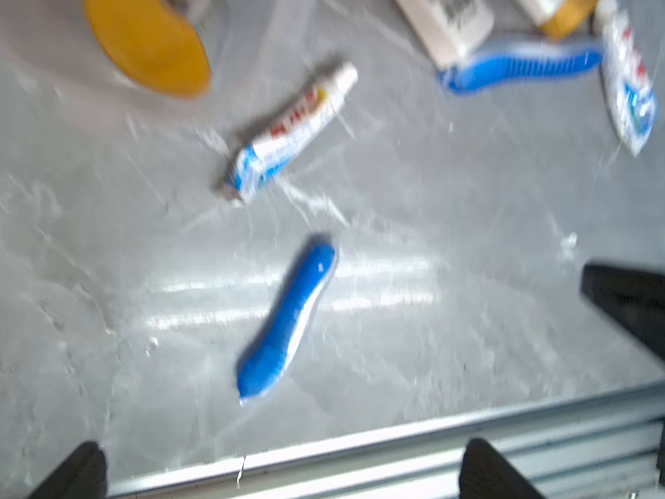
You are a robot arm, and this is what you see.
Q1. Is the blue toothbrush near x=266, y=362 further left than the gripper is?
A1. Yep.

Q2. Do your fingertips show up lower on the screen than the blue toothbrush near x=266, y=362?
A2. Yep.

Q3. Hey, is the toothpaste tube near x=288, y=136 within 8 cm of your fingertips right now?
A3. Nope.

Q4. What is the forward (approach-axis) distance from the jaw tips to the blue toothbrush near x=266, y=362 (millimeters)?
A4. 141 mm.

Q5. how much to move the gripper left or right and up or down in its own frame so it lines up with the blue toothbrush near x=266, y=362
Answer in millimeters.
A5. Left: 11 mm / down: 110 mm.

